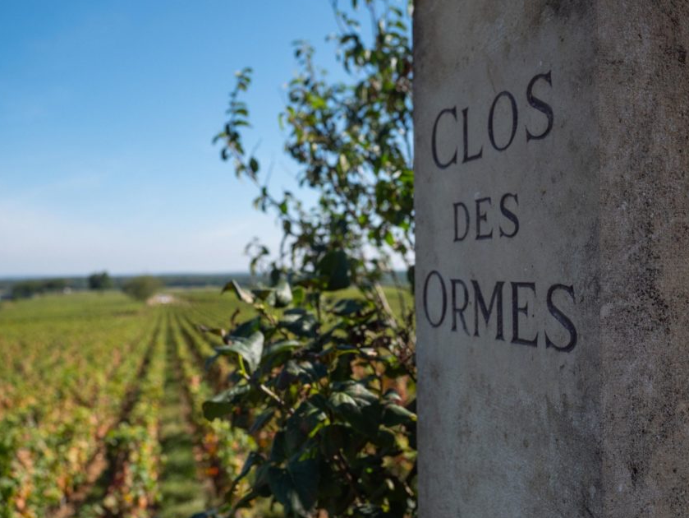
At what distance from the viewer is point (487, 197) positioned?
126cm

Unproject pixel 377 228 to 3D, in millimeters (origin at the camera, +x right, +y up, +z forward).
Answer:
(135, 123, 2444)

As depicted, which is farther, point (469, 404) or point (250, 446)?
point (250, 446)

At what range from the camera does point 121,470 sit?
7.82m

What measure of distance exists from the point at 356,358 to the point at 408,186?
683mm

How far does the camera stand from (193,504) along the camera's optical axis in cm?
674

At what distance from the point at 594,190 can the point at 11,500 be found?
6408mm

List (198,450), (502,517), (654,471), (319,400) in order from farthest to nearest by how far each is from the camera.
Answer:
(198,450), (319,400), (502,517), (654,471)

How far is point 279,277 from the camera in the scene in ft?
7.70

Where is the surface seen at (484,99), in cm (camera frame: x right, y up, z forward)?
(30, 34, 129)

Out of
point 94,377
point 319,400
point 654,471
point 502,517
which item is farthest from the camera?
point 94,377

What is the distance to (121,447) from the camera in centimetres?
783

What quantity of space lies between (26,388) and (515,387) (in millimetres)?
15009

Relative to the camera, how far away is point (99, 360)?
776 inches

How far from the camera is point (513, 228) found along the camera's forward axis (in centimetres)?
117

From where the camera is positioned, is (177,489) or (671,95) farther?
(177,489)

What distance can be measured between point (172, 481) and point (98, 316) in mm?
54928

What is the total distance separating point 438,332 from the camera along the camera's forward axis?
1.44 metres

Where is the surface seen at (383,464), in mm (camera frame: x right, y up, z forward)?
(117, -625, 1800)

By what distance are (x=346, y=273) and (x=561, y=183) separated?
3.22 ft

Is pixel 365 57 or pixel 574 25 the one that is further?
pixel 365 57

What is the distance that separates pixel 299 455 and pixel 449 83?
3.33 ft

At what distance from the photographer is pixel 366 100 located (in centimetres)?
284
